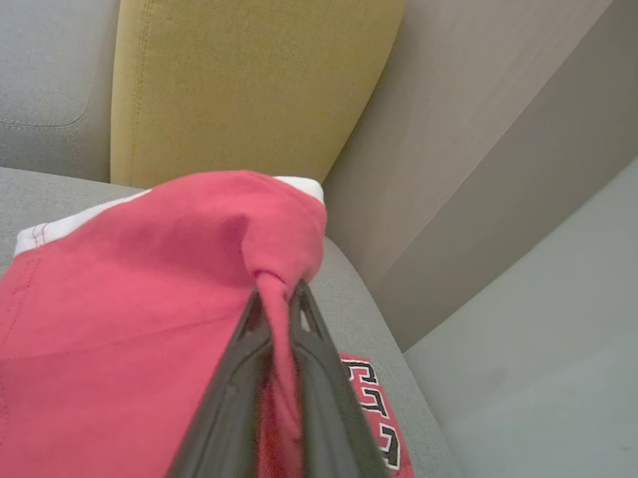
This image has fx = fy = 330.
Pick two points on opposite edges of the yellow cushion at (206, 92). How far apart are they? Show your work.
Real size ≈ 31.4 cm
Endpoints: (112, 92), (371, 92)
Size in pixels = 371 - 112 = 259 px
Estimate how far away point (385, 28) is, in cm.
36.2
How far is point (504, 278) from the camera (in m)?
0.479
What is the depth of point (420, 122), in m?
0.367
